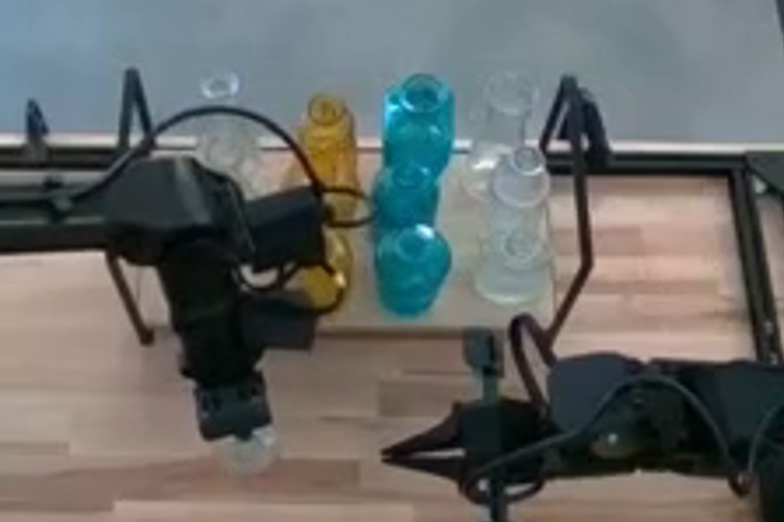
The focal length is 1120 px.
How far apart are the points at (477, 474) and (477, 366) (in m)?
0.083
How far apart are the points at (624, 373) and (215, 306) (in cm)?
31.4
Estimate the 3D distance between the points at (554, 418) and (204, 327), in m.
0.277
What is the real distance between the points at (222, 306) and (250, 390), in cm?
6.9
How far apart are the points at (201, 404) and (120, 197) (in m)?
0.179
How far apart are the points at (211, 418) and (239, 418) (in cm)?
2.1
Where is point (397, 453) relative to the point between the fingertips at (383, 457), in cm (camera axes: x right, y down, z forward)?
1.0, -0.4, -1.2
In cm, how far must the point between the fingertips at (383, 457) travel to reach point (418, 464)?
3.4
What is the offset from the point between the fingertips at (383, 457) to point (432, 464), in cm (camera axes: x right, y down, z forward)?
3.6, 0.2, -2.9
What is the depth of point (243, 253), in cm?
81.4
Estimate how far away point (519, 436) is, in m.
0.793
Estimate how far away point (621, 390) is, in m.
0.734
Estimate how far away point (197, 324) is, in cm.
87.6
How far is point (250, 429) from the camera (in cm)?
85.8
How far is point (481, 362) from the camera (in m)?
0.844
